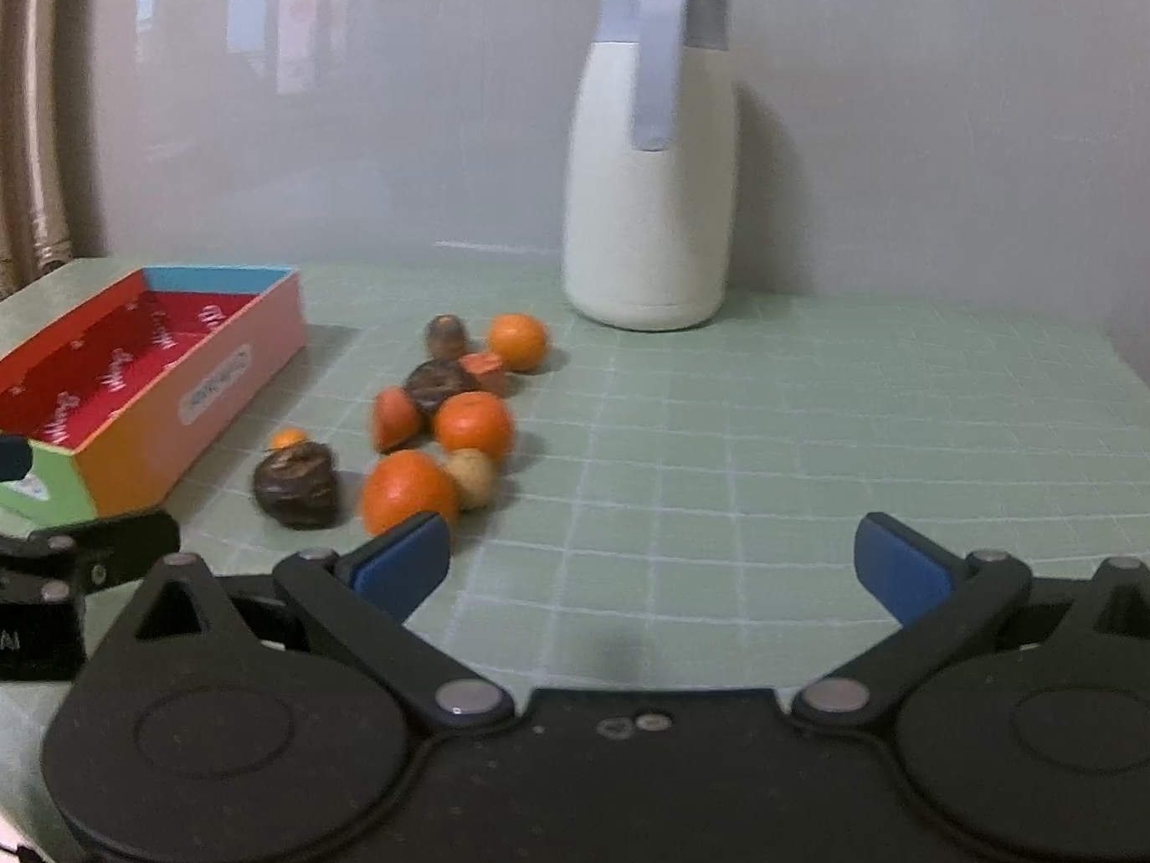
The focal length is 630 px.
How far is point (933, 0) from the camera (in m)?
0.45
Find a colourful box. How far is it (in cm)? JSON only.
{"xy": [123, 388], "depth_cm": 32.4}
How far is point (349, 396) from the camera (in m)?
0.36
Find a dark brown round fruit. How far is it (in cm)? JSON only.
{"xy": [295, 483], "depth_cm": 24.4}
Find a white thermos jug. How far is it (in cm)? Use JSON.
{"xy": [653, 124], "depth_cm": 35.9}
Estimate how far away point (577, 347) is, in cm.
44.3
